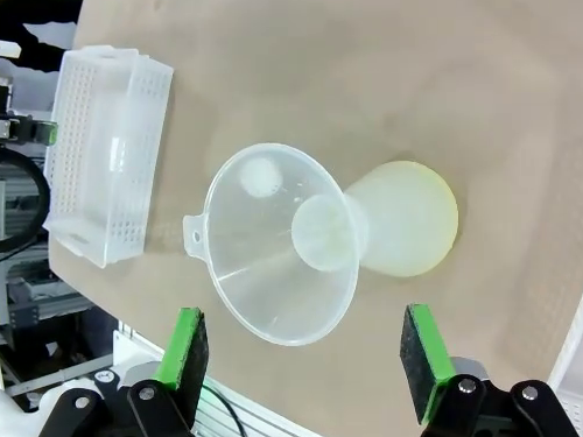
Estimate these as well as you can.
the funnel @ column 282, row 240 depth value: 25.5 cm.
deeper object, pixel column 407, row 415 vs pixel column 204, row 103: Pixel column 204, row 103.
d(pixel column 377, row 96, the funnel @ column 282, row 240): 21.3 cm.
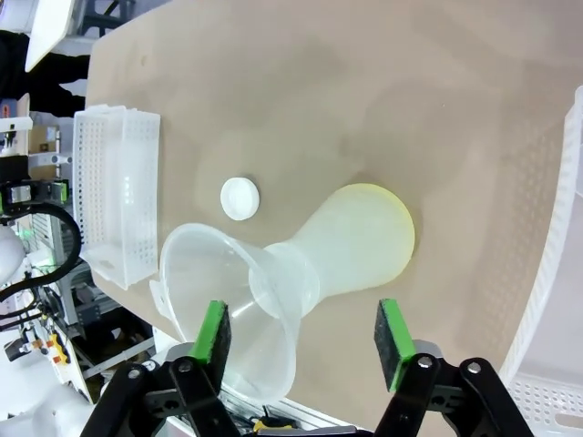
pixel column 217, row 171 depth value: 43.5 cm.
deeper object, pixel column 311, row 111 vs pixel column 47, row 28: Pixel column 47, row 28.
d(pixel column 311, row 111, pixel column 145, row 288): 45.6 cm.
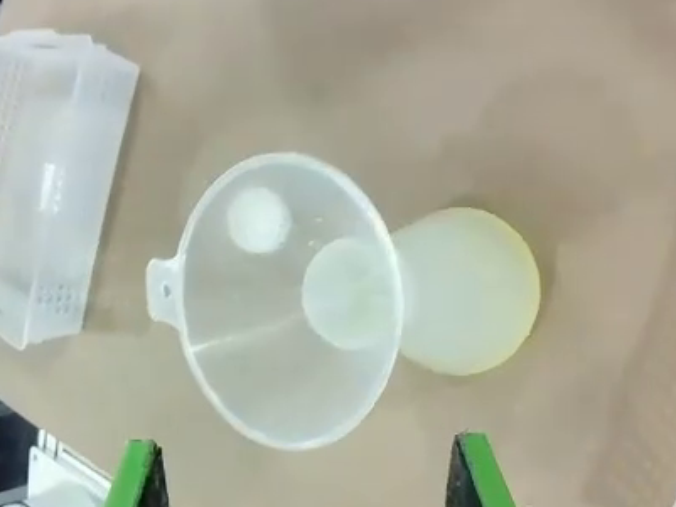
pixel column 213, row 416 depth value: 48.6 cm.
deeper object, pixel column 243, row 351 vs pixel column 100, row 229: Pixel column 100, row 229.
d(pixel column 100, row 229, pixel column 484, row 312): 39.4 cm.
